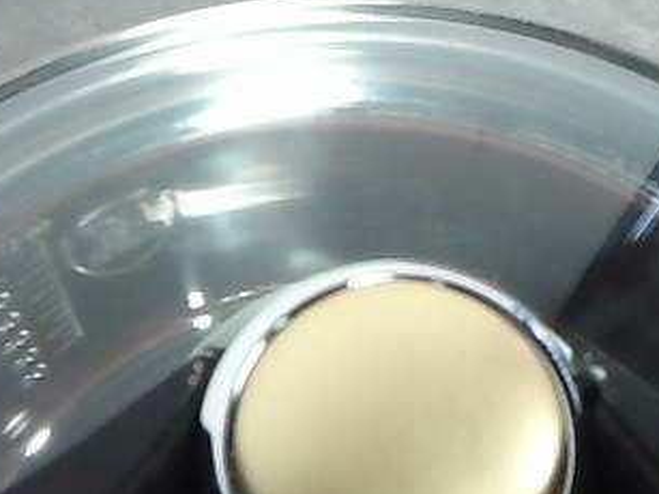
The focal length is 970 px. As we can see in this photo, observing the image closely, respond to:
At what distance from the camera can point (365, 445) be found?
0.335ft

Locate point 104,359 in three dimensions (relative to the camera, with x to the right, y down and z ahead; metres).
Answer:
(-0.043, 0.021, 0.191)

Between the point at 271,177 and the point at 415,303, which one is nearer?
the point at 415,303

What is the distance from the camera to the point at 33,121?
0.18 metres

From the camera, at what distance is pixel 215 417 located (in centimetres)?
11.3

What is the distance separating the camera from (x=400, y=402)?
0.10 meters

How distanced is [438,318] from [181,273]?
0.09m

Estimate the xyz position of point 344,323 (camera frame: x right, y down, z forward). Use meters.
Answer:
(0.002, 0.008, 0.109)

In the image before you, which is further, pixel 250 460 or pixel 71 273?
pixel 71 273

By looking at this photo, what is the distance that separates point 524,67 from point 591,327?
0.05 meters

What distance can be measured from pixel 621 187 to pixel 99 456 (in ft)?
0.38

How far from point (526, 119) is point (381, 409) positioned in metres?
0.10

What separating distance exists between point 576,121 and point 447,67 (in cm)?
2.7

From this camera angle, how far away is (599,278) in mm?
184

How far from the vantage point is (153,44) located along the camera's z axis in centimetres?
18.7

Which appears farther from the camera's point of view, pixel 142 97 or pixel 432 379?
pixel 142 97

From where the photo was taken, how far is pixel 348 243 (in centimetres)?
19.3

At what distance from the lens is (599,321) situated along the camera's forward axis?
0.605 feet

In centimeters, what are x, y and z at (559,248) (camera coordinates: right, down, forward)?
(4.4, 0.0, 18.6)

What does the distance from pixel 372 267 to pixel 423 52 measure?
0.280ft

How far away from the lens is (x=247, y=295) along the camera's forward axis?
0.19 metres
